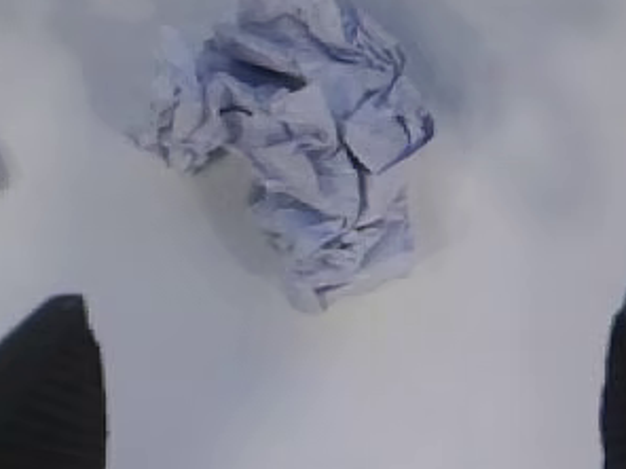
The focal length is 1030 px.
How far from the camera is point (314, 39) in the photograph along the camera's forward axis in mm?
237

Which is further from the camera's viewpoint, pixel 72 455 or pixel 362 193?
pixel 362 193

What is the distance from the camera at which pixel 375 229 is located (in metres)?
0.243

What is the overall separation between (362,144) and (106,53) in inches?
3.18

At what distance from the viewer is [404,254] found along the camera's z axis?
25.3cm

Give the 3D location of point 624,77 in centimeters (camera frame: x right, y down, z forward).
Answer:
(8.1, -4.0, 26.3)

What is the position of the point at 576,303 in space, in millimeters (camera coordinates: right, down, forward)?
(68, 18, 269)

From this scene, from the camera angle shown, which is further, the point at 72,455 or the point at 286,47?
the point at 286,47

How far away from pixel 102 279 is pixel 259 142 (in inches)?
2.74

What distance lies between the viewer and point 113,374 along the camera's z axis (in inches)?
10.96

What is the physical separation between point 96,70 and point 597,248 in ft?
0.453

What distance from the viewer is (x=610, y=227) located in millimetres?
266

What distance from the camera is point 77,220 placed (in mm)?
275

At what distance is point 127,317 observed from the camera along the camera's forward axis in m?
0.277

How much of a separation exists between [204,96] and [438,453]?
0.112 meters

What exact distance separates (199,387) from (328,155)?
0.264 ft

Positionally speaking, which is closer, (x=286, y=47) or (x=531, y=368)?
(x=286, y=47)

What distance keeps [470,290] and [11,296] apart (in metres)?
0.119

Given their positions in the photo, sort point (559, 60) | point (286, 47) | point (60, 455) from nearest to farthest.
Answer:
point (60, 455), point (286, 47), point (559, 60)

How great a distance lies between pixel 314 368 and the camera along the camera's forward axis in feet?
0.902

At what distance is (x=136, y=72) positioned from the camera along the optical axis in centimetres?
27.1

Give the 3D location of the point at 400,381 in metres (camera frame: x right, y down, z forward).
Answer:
(0.023, 0.037, 0.274)

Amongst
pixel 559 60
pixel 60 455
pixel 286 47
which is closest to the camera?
pixel 60 455
